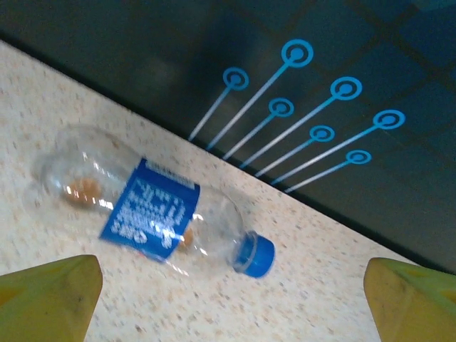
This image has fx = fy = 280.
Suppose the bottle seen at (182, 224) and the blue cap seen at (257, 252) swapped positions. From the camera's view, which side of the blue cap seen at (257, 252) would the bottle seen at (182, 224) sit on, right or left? right
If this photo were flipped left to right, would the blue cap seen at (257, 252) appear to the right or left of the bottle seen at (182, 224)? left
